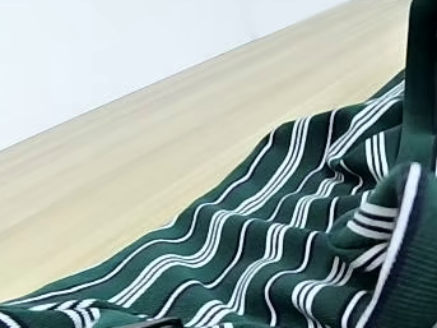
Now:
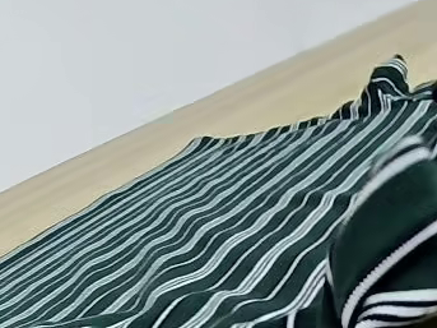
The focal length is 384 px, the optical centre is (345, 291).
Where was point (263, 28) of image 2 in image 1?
[220, 37]
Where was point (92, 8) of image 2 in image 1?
[43, 20]
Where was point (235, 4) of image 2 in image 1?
[190, 13]
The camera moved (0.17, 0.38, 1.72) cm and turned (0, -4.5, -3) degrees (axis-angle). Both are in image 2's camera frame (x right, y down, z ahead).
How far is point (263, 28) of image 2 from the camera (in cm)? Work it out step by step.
Match in image 1: (220, 37)
Lens distortion: small
Without the rotation = (220, 37) rotated by (0, 4.5, 3) degrees = (266, 37)
Parallax in y = 37 - 28 = 9 px, too small to triangulate
Estimated depth: about 70.2 cm
